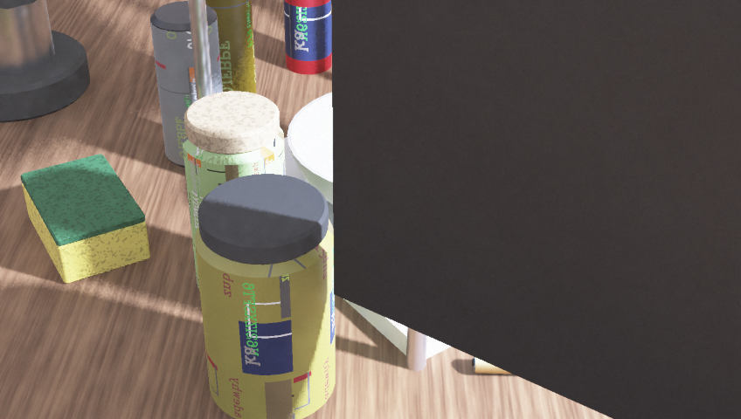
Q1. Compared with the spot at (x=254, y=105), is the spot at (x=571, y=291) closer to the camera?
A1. yes

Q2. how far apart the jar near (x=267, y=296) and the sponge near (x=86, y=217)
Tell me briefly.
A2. Best guess: 9.3 in.

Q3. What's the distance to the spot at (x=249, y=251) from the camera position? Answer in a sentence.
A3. It's roughly 22.0 in from the lens.

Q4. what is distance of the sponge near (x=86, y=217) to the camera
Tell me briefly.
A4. Somewhere near 29.5 in.

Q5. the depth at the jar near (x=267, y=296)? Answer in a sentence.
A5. It's roughly 22.5 in from the lens.

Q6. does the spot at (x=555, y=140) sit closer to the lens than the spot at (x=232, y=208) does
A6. yes

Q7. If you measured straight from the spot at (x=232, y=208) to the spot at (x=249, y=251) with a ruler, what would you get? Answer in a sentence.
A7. That's roughly 1.5 in.

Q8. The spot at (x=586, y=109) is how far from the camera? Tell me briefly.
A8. About 17.2 in.

